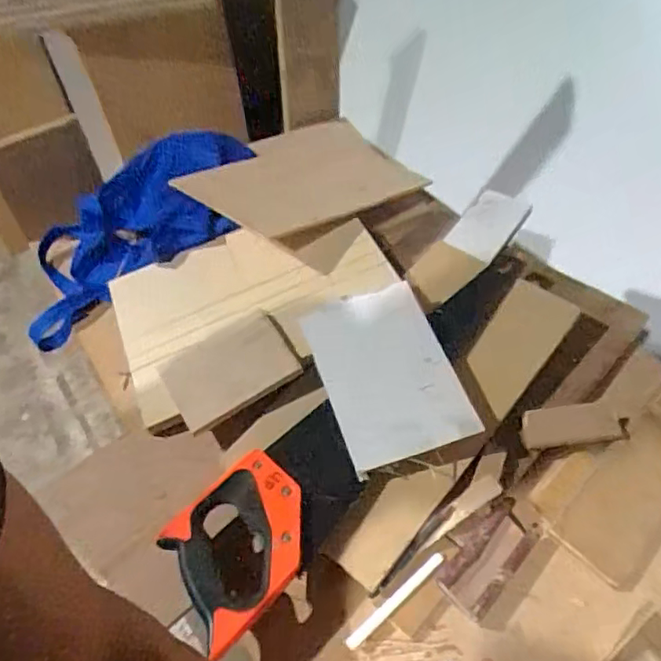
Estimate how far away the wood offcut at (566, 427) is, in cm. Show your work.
Edge pixels: (521, 431), (619, 421)
True size ≈ 9.7 cm
Size in the image = √((619 - 521)² + (431 - 421)²) = 99 px
Focal length ≈ 600 px
Depth = focal length · true size / size in the image = 600 · 9.7 / 99 = 58.8 cm
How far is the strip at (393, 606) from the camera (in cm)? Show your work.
Edge pixels: (347, 647), (442, 553)
True size ≈ 11.3 cm
Size in the image = √((442 - 347)² + (647 - 553)²) = 134 px
Depth = focal length · true size / size in the image = 600 · 11.3 / 134 = 50.6 cm
